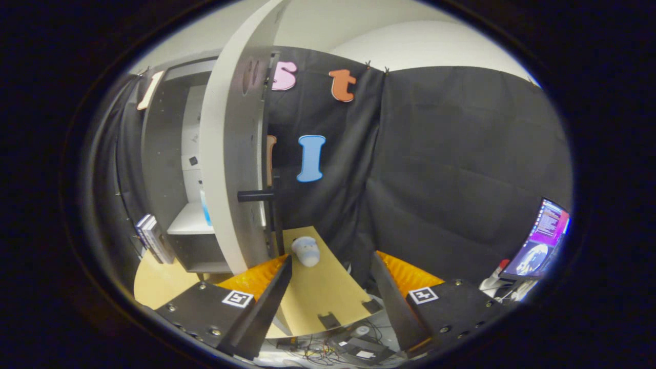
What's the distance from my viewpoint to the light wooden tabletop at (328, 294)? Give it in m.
0.546 metres.

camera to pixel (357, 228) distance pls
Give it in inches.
49.5 inches.

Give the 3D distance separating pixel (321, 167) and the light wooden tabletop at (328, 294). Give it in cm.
77.1 centimetres.

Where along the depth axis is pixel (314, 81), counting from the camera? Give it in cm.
72.5 centimetres.

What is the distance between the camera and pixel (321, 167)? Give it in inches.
39.0 inches.

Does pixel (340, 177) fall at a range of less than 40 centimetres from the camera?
No.

